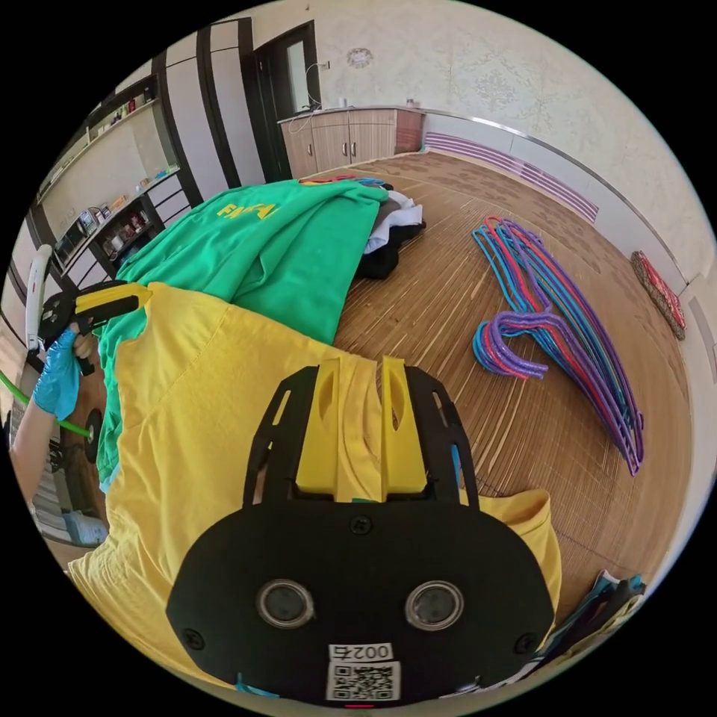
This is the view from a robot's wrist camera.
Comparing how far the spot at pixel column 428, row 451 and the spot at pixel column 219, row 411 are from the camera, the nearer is the spot at pixel column 428, row 451.
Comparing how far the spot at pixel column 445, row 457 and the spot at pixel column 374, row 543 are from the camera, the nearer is the spot at pixel column 374, row 543.
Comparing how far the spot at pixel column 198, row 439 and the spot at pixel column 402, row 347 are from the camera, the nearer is the spot at pixel column 198, row 439.
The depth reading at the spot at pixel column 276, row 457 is 2.6 inches.
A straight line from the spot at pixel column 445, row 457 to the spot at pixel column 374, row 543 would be 1.5 inches long.
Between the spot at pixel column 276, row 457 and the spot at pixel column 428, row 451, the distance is 2.1 inches.
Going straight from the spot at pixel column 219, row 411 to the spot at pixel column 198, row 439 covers 1.4 inches.
